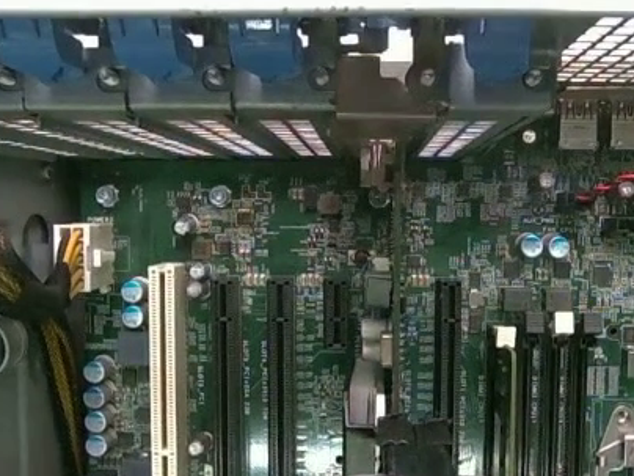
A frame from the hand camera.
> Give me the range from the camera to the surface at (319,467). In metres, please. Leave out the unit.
0.231
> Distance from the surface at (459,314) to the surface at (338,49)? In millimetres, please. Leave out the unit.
126
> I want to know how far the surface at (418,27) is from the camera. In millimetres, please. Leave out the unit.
115
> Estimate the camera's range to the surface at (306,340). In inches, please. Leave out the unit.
9.1
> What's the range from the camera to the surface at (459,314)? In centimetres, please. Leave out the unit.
21.7
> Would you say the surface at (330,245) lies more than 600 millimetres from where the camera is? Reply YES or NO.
NO
